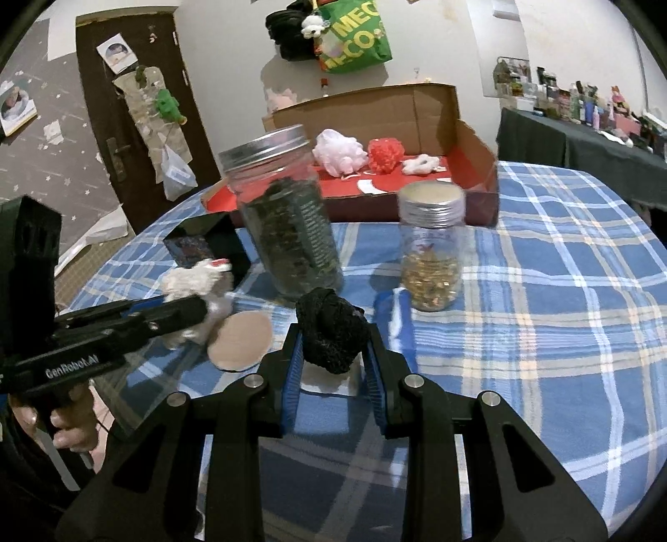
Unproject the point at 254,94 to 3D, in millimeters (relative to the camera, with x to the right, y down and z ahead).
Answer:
(-463, -1035, 1258)

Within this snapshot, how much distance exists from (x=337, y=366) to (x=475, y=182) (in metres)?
0.267

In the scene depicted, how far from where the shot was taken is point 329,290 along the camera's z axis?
4.80 inches

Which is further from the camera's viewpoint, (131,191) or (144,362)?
(131,191)

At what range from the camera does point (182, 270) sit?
0.158 metres

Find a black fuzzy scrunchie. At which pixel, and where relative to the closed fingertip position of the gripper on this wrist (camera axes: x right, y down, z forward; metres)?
[334, 334], offset (0.000, -0.009, -0.029)

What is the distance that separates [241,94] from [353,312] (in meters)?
1.693

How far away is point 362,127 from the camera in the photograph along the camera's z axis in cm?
43.0

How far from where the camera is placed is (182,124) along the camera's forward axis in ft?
4.239

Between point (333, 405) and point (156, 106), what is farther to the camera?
point (156, 106)

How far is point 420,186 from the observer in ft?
0.475

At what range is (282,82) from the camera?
1.171 meters

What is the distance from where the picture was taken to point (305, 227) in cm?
15.9

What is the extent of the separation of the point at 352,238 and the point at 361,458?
193 millimetres

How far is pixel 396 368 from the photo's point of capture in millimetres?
85

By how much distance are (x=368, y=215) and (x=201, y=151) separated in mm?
1731

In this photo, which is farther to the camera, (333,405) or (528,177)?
(528,177)

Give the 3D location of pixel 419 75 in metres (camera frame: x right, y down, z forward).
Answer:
(0.436, -0.942, 0.963)
